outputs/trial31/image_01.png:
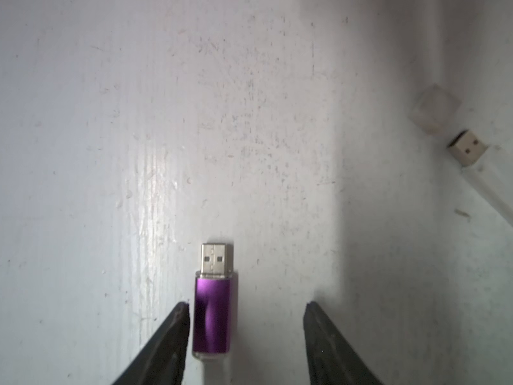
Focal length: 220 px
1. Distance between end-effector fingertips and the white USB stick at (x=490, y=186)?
roughly 128 millimetres
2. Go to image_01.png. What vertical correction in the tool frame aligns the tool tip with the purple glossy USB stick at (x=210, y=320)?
6 millimetres down
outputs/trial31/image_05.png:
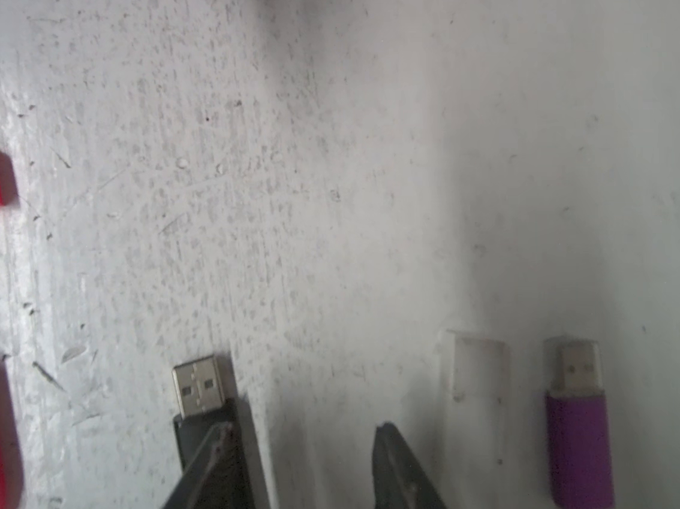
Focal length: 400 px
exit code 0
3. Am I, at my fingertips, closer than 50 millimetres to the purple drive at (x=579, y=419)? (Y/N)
N
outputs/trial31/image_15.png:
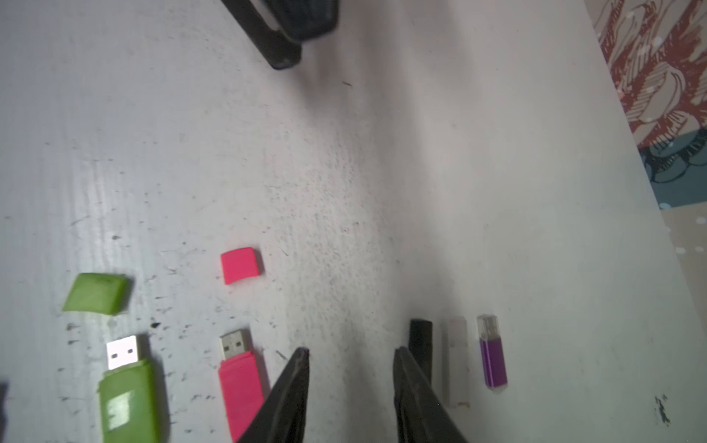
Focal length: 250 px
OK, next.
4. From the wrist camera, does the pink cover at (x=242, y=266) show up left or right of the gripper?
left
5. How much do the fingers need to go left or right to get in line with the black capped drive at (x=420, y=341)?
47 millimetres to the right
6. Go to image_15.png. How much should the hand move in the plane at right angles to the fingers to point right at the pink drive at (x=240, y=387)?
60 millimetres to the left / 45 millimetres down
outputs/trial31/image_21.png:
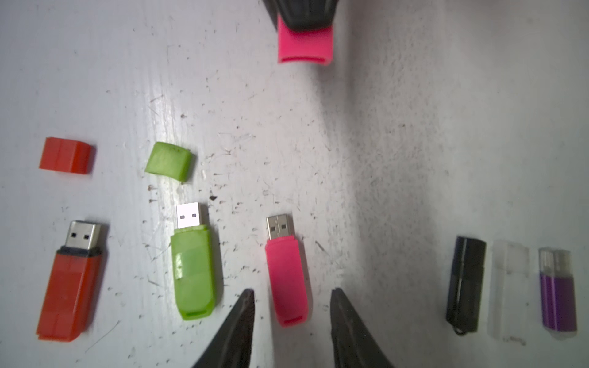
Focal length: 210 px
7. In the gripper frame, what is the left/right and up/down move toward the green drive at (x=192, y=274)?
52 millimetres to the left / 0 millimetres up
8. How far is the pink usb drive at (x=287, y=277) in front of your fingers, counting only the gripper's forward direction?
roughly 17 millimetres
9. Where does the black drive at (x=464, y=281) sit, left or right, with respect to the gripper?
right
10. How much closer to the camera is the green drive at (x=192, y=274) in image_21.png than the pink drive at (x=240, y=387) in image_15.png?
25 millimetres
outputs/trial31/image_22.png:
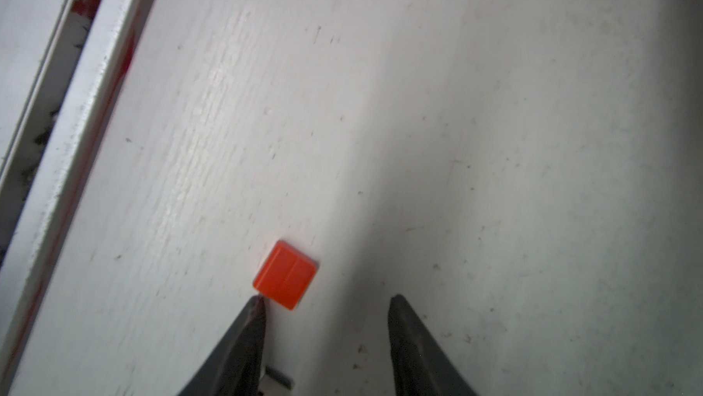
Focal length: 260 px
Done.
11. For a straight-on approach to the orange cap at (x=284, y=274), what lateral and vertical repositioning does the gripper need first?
16 millimetres to the left / 13 millimetres up
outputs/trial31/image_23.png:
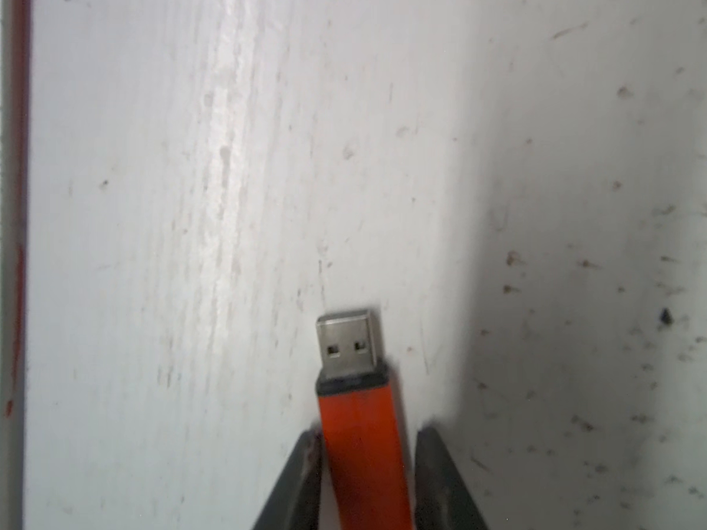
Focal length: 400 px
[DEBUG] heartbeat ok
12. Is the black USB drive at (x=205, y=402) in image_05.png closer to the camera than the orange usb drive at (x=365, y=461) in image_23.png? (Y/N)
N
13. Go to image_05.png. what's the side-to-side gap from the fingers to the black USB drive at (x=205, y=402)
29 millimetres to the left
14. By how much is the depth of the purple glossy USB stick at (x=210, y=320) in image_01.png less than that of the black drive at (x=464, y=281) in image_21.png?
26 millimetres
